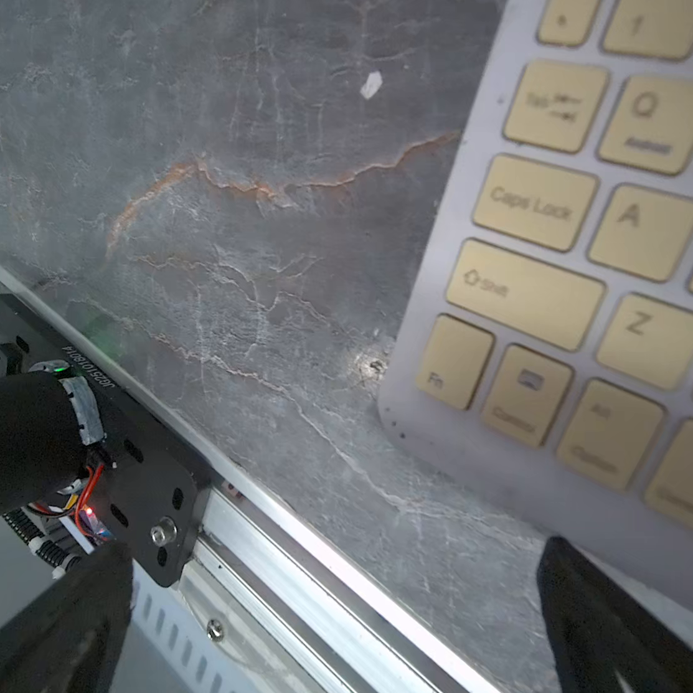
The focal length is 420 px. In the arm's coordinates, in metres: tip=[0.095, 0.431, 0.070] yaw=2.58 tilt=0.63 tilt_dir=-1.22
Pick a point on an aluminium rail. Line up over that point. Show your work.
Aluminium rail: pixel (330, 588)
Spot straight below the gripper: (422, 478)
Error right in the image ≈ -0.037 m
Error up in the image ≈ -0.052 m
Image right, in the arm's axes = (cos(yaw), sin(yaw)) = (cos(2.58), sin(2.58)) = (-0.846, 0.533)
Image up, in the arm's axes = (-sin(yaw), cos(yaw)) = (-0.533, -0.846)
Move = error right · image right + error up · image up = -0.037 · (-0.846, 0.533) + (-0.052) · (-0.533, -0.846) = (0.059, 0.024) m
Goal = tip + move = (0.095, 0.431) + (0.059, 0.024) = (0.154, 0.455) m
Distance to move = √(0.059² + 0.024²) = 0.064 m
Already lined up (within 0.02 m)? 0.064 ≥ 0.02, so no
